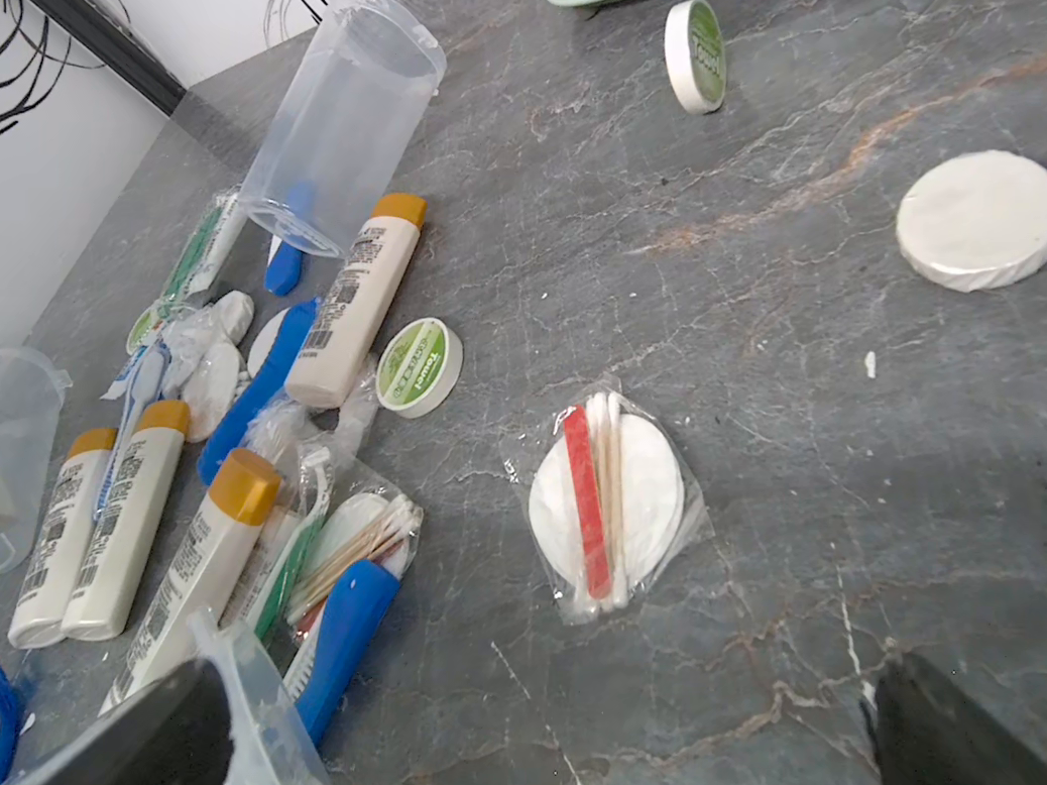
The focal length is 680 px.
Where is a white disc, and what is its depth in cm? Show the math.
Location: (981, 218)
Edge pixels: (951, 159), (1013, 284)
Apparent span = √((1013 − 951)² + (284 − 159)²) = 140 px
Physical span ≈ 4.5 cm
Depth = focal length × physical span ÷ apparent span = 680 × 4.5 ÷ 140 = 21.9 cm
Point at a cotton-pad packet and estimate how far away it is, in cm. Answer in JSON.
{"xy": [605, 509], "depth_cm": 23.3}
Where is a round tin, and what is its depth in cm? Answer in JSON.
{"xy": [421, 353], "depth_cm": 32.1}
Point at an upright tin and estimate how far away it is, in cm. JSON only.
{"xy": [695, 53], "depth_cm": 29.8}
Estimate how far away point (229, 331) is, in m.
0.43
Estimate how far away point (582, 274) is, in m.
0.31
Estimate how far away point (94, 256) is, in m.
0.68
